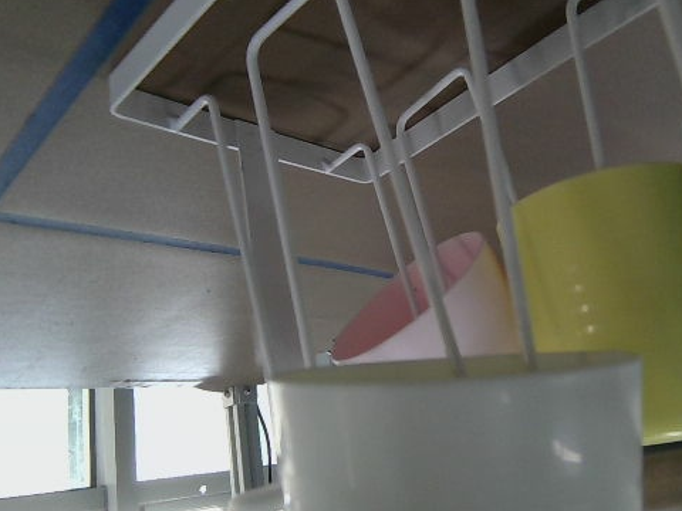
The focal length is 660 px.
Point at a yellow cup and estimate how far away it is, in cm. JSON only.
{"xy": [611, 253], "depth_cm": 20.1}
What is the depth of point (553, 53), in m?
0.263
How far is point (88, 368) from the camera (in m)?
0.639
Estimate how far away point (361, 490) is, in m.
0.096
